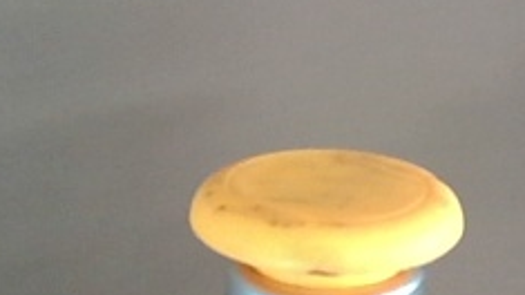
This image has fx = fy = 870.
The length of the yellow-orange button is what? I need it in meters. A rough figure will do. 0.04 m
